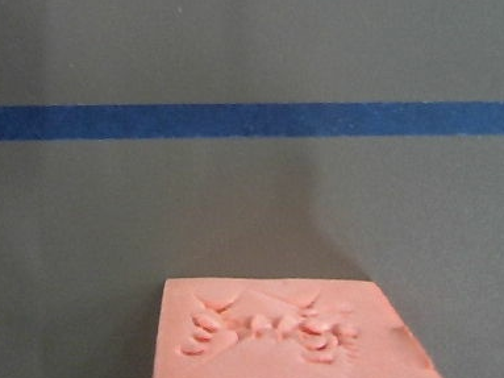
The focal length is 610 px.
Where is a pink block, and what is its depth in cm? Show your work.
Position in the image: (254, 352)
Edge pixels: (157, 352), (424, 352)
Span in the image = 424 - 157 = 267 px
Actual span ≈ 6.0 cm
Depth = focal length · actual span / span in the image = 610 · 6.0 / 267 = 13.7 cm
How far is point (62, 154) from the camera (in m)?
0.17
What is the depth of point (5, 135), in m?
0.17
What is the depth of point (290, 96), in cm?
17.1
